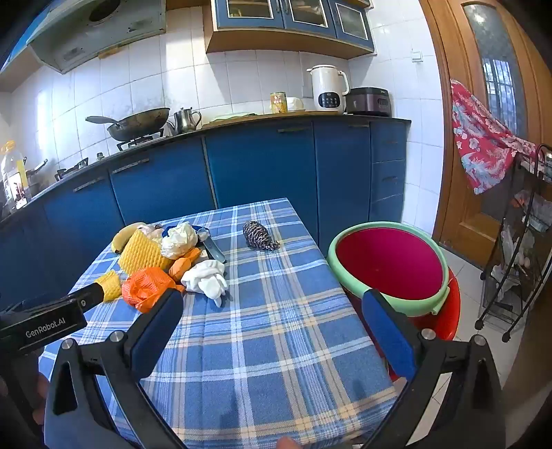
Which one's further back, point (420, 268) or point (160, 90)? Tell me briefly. Looking at point (420, 268) and point (160, 90), the one further back is point (160, 90).
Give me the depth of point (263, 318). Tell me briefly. The estimated depth of point (263, 318) from the camera is 24.0 centimeters.
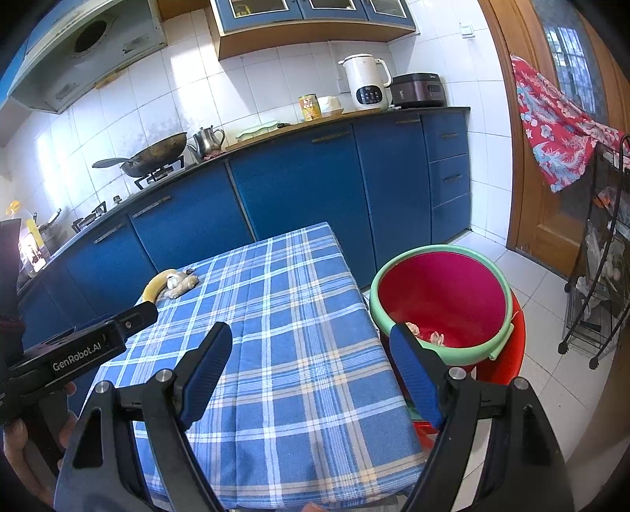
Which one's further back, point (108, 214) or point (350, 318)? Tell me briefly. Looking at point (108, 214) and point (350, 318), the one further back is point (108, 214).
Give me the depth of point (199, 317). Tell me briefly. The estimated depth of point (199, 317) from the camera is 40.7 centimeters.
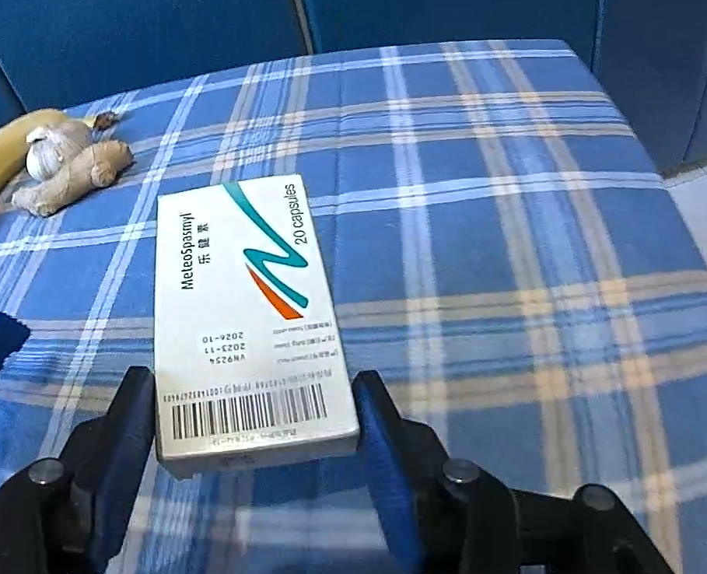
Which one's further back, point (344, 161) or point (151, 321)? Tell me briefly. Looking at point (344, 161) and point (151, 321), the one further back is point (344, 161).
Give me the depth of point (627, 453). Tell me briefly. The estimated depth of point (627, 453) from the camera is 14.6 centimeters.
